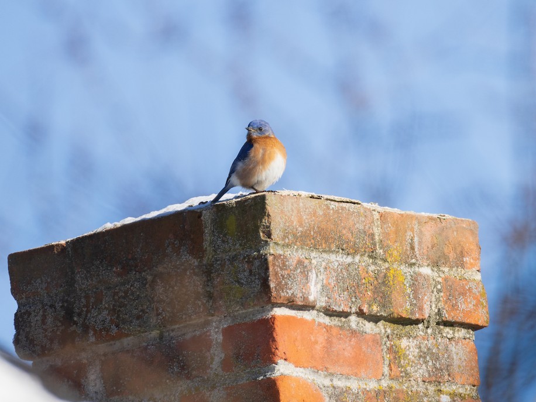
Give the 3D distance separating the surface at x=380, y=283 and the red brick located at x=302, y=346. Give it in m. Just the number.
0.15
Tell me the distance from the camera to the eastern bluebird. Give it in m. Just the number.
2.05
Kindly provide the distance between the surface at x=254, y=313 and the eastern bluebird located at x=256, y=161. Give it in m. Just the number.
0.57
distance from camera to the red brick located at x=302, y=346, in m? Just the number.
1.51
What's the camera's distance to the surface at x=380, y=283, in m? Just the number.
1.61
